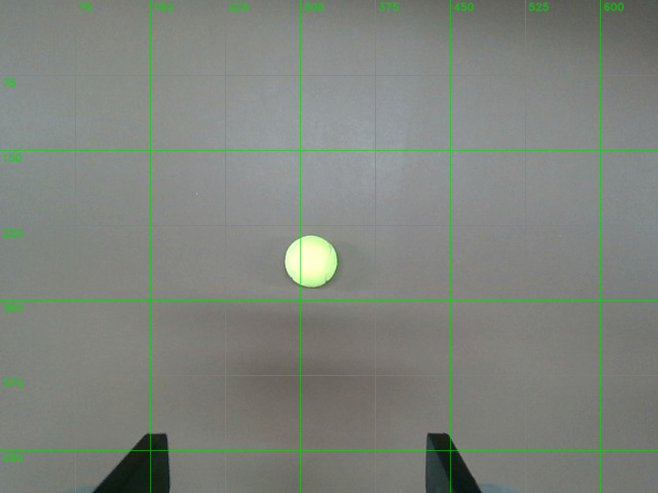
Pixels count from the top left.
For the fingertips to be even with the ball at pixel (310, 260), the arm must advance 0.382 meters.
